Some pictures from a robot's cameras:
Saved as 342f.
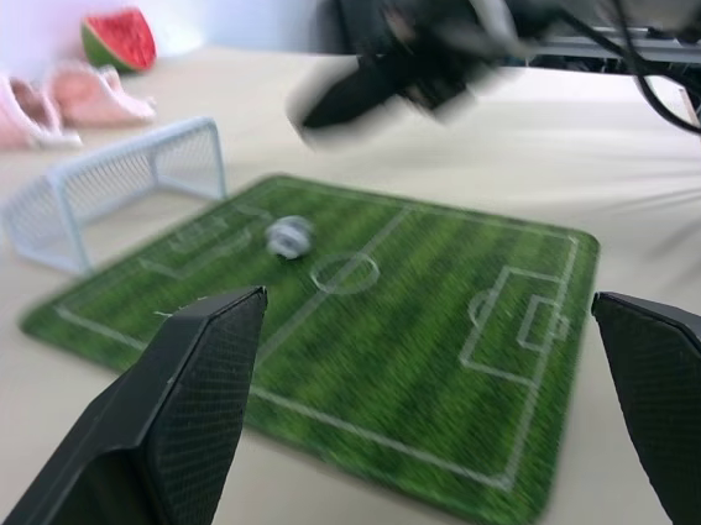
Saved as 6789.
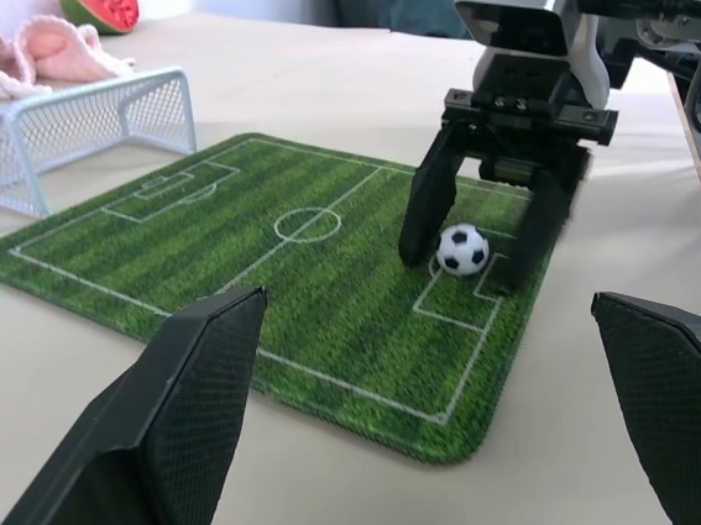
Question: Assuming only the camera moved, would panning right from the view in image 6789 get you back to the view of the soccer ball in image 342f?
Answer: Yes.

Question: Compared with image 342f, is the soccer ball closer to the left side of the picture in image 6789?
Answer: No.

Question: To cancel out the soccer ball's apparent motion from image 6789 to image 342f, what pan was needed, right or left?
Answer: Left.

